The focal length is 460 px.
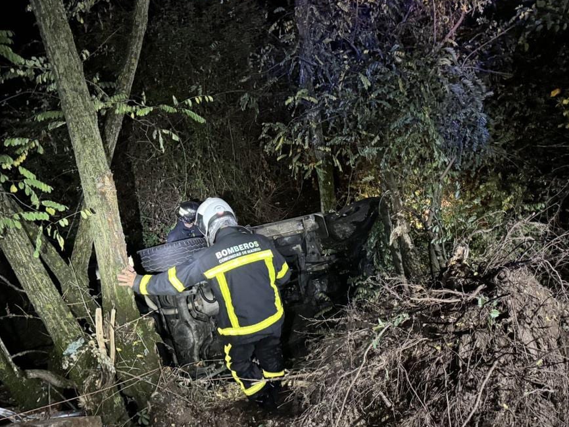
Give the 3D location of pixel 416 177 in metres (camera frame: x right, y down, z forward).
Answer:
(1.69, -0.45, 5.82)

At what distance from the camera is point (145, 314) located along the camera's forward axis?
424 cm

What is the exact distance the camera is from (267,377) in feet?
12.7

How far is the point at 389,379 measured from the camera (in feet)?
10.1

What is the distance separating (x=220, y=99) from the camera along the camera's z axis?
23.1 feet

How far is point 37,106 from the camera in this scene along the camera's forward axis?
20.3ft

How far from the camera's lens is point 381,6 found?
5.39 meters

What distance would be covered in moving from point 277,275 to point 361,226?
1.81m

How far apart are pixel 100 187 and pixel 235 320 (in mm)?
1479

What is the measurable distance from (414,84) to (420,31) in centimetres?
66

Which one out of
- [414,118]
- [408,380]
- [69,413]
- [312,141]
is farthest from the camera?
[312,141]

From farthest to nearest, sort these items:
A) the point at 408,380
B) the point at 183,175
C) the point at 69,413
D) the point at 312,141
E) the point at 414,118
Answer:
1. the point at 183,175
2. the point at 312,141
3. the point at 414,118
4. the point at 69,413
5. the point at 408,380

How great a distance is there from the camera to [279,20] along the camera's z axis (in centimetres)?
628

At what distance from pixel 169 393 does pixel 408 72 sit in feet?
13.4

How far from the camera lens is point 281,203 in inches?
338

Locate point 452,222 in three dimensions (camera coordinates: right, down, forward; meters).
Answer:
(2.25, 0.12, 6.05)

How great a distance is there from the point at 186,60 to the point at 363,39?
270 centimetres

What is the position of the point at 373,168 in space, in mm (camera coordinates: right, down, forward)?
(1254, -633, 6375)

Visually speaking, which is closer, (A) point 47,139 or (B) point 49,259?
(B) point 49,259

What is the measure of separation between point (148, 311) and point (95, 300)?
469 mm

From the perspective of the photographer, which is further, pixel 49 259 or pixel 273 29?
pixel 273 29

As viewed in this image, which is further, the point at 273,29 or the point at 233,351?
the point at 273,29

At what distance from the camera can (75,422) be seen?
3.25m
